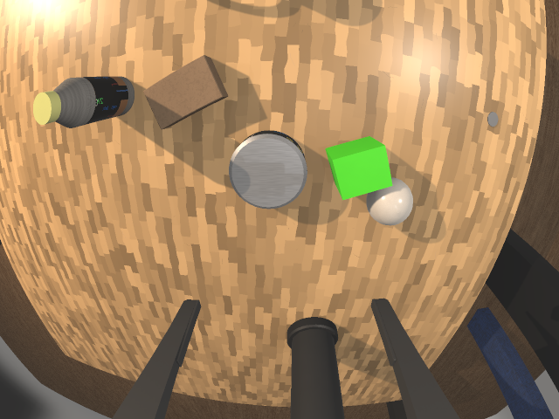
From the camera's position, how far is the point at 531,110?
0.818 ft

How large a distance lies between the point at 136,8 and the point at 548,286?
144.2 centimetres

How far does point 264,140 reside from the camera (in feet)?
0.862

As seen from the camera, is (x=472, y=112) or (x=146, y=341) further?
(x=146, y=341)

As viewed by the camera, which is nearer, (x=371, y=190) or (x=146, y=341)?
(x=371, y=190)

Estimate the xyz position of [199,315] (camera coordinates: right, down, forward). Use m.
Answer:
(-0.141, 0.187, 0.427)

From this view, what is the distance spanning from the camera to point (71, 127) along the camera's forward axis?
0.653 feet

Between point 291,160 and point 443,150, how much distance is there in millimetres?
201

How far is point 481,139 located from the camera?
0.914 feet

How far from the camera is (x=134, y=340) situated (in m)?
0.484

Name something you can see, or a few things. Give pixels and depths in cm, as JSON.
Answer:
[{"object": "bottle", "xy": [84, 100], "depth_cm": 18.8}, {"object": "can", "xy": [268, 169], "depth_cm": 27.6}, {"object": "ball", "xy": [390, 203], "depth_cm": 26.7}, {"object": "block", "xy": [359, 167], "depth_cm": 25.1}, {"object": "coin", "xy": [493, 119], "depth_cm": 26.3}, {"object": "box", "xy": [185, 92], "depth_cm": 24.9}]

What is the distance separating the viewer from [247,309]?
413mm

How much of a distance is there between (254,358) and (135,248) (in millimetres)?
316

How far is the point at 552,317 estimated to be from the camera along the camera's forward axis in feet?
1.900

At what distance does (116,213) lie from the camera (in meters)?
0.346

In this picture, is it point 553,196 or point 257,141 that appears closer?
point 257,141

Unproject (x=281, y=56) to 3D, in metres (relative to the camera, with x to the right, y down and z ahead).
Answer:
(0.002, -0.167, 0.256)

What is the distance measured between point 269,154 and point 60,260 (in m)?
0.477
